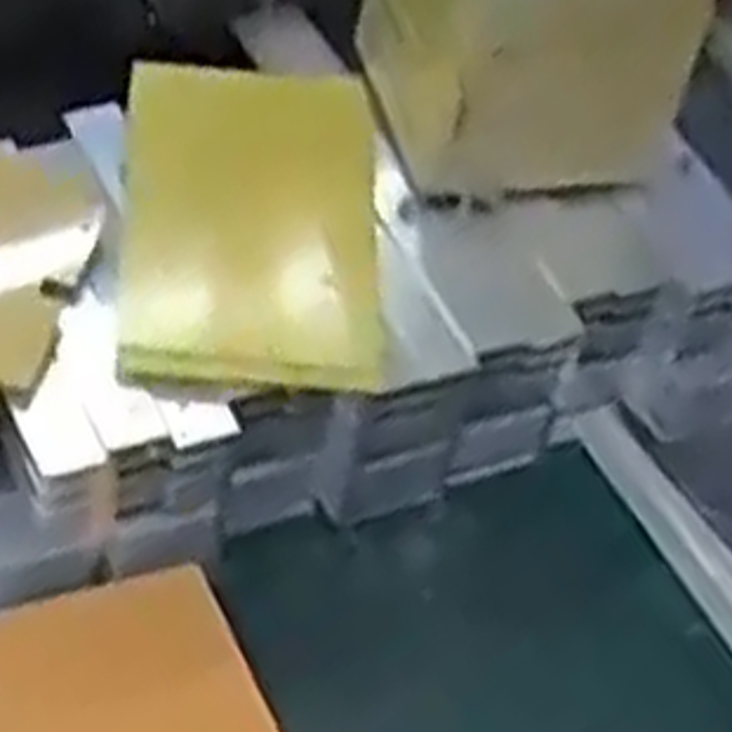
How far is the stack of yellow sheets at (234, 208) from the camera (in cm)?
69.6
